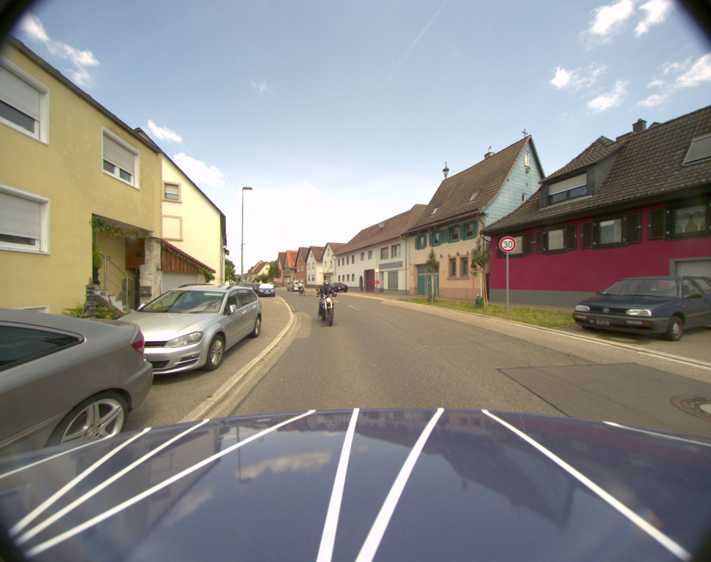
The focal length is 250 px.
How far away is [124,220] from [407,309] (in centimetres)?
1257

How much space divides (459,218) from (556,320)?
1045cm

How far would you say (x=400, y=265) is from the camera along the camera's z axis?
25858mm

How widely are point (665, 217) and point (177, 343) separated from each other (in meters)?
15.4

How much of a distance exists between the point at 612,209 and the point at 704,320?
6098 mm

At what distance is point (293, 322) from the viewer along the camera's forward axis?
11.0 m

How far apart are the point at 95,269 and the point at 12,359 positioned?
807 cm

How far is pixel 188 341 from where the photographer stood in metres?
3.94

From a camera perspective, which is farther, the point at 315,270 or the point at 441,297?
the point at 315,270

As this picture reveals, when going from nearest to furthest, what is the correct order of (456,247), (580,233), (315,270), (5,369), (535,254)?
(5,369) → (580,233) → (535,254) → (456,247) → (315,270)

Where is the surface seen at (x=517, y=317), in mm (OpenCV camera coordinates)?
(6255, 1302, 9735)

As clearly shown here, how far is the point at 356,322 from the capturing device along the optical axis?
33.1 ft

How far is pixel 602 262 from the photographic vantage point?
10.8 metres

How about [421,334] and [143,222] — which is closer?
[421,334]

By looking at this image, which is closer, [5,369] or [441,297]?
[5,369]

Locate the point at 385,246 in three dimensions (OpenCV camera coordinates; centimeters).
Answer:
(328, -428, 2896)

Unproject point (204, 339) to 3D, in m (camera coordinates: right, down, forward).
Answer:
(-2.57, 0.94, 4.21)

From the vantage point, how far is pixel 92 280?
7.55 m

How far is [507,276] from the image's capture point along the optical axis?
14.9m

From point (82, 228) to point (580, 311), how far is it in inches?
547

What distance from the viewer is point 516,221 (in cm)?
1421

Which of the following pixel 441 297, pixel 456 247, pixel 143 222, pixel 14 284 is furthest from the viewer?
pixel 441 297

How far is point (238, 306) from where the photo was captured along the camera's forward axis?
5987 mm
